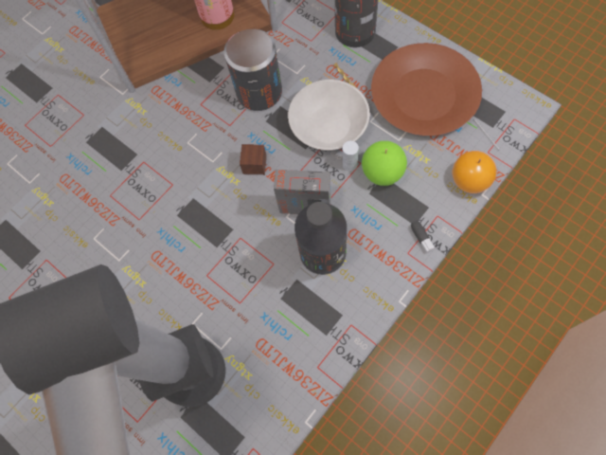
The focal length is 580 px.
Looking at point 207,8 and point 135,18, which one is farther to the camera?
point 135,18

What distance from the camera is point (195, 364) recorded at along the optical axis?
64.7 centimetres

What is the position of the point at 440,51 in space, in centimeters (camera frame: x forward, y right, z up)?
(90.8, 21.7, 27.6)

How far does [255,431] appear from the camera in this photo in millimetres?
737

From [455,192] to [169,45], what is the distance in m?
0.520

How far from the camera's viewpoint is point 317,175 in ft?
2.512

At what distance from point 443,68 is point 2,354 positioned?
0.757 m

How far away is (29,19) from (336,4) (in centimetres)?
54.4

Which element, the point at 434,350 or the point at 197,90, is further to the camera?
the point at 434,350

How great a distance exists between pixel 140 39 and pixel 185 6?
0.096 m

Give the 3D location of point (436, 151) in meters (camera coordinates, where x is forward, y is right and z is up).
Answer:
(0.865, 0.200, 0.114)

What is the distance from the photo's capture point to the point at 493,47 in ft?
6.045

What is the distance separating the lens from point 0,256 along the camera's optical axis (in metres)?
0.847

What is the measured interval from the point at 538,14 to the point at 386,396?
131.5 cm

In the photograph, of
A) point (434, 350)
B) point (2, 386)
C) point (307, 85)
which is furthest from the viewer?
point (434, 350)

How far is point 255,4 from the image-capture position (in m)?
0.968

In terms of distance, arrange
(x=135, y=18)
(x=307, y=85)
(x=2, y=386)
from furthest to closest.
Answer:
(x=135, y=18) → (x=307, y=85) → (x=2, y=386)

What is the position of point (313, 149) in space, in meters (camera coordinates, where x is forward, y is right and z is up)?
(0.879, 0.017, 0.119)

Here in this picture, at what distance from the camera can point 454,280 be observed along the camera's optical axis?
1578mm

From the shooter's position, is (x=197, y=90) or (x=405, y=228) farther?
(x=197, y=90)

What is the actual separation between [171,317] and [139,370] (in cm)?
29.4

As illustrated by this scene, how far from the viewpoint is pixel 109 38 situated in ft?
3.154

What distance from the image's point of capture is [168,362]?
565 millimetres
